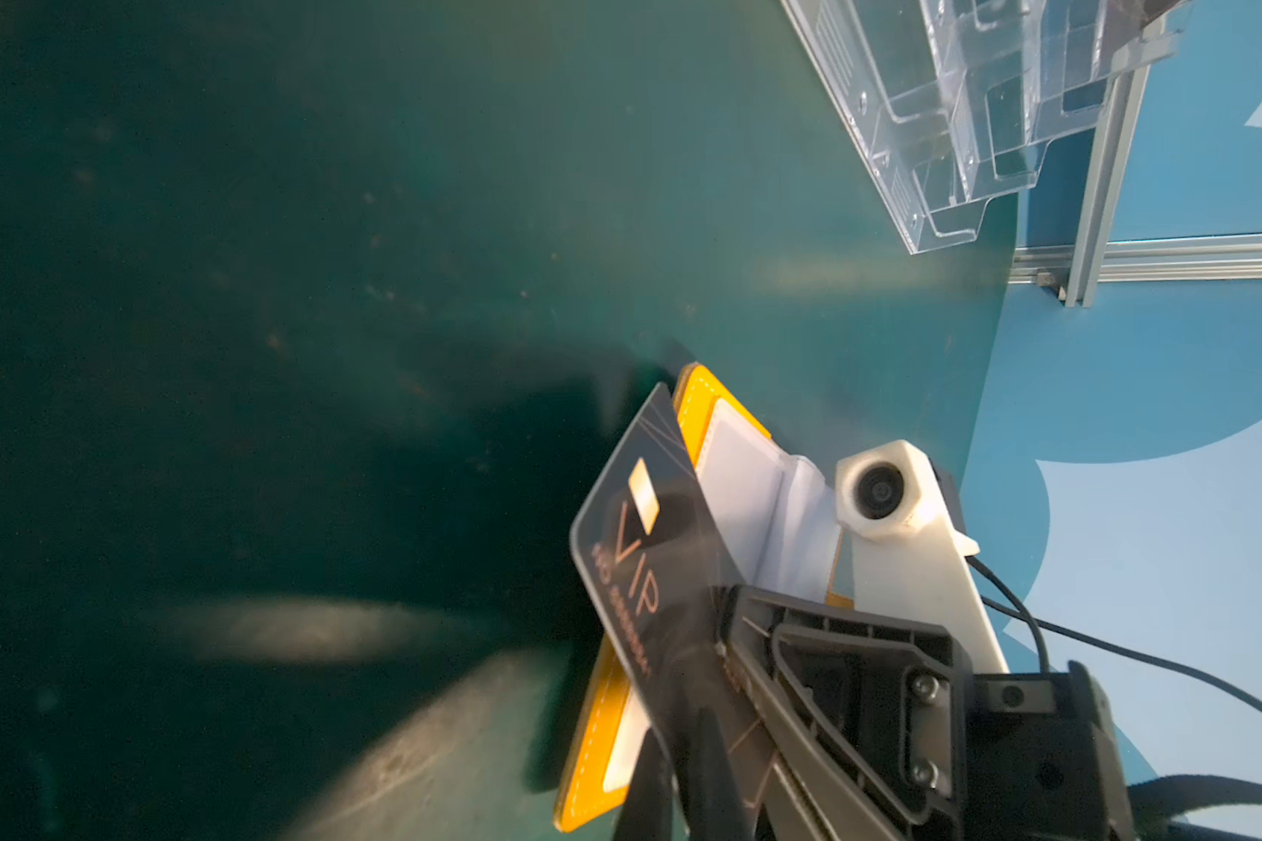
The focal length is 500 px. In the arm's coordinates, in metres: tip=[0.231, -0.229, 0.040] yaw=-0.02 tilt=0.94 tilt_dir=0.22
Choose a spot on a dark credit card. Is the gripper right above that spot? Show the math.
Dark credit card: pixel (660, 572)
Where the gripper would land: (557, 679)
Offset right in the picture ≈ 0.011 m
Offset up in the picture ≈ 0.026 m
Picture right, in the arm's axes = (cos(yaw), sin(yaw)) = (cos(-0.02), sin(-0.02)) = (1.000, -0.020)
Picture up, in the arm's axes = (-sin(yaw), cos(yaw)) = (0.020, 1.000)
Move = offset right * picture right + offset up * picture up = 0.011 * (1.000, -0.020) + 0.026 * (0.020, 1.000) = (0.012, 0.026) m
Goal = tip + move = (0.231, -0.229) + (0.012, 0.026) = (0.243, -0.203) m
Distance to move = sqrt(0.012^2 + 0.026^2) = 0.029 m
Lined up (within 0.02 m)? 0.029 >= 0.02, so no
